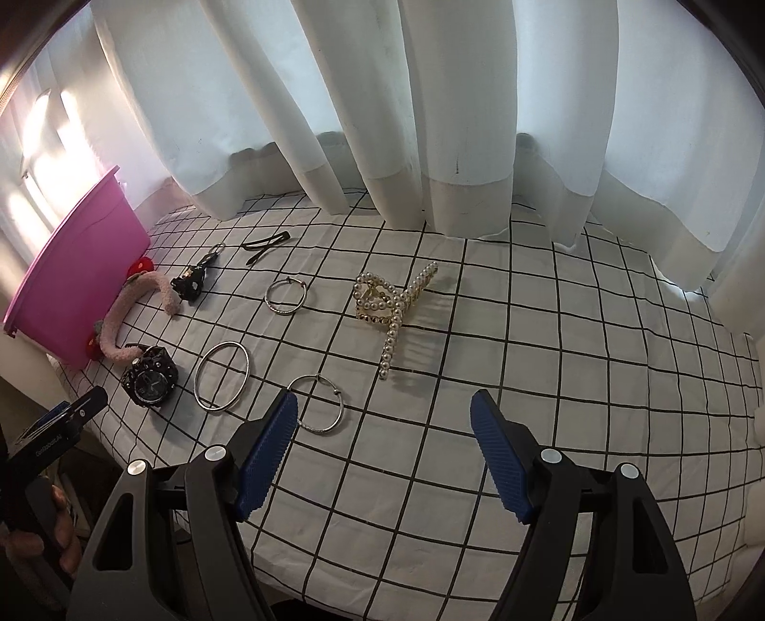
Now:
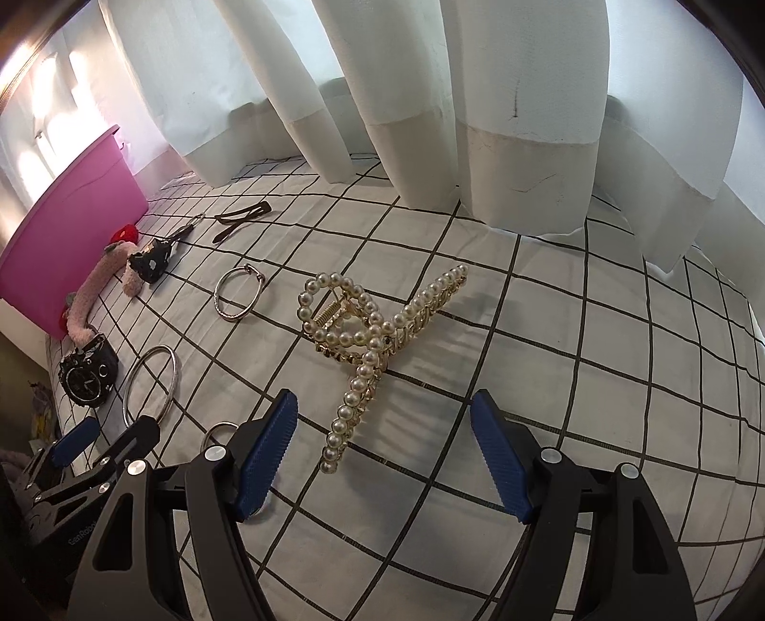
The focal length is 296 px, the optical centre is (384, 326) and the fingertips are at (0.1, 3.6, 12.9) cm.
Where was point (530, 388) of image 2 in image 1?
[482, 322]
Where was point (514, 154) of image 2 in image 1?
[458, 193]
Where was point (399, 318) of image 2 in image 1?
[403, 296]
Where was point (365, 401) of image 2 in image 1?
[395, 342]
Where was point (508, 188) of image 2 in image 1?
[456, 212]
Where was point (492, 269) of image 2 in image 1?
[451, 262]
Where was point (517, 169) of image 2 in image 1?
[460, 201]
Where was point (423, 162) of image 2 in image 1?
[402, 200]
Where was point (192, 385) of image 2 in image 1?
[267, 361]
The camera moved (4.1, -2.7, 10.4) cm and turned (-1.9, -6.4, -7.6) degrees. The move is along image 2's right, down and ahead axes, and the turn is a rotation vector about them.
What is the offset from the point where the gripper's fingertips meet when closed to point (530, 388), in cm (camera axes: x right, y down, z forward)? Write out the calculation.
Match in image 1: (482, 322)
Lens distortion: too large to triangulate
Depth by eye ≈ 12.0 cm
Right of the camera ≈ 6.6 cm
Down from the camera ≈ 2.8 cm
From the fingertips = (right, down, depth) - fingertips = (6.6, 2.8, 12.0) - (0.1, 3.6, 12.9) = (6.5, -0.8, -0.9) cm
Is that point where the fingertips would close? no
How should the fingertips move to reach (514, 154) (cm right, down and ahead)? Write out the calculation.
Match in image 1: (458, 193)
Lens distortion: too large to triangulate
Depth by eye ≈ 12.2 cm
Right of the camera ≈ 6.7 cm
Down from the camera ≈ -8.9 cm
From the fingertips = (right, down, depth) - fingertips = (6.7, -8.9, 12.2) - (0.1, 3.6, 12.9) = (6.6, -12.5, -0.7) cm
Is that point where the fingertips would close? no
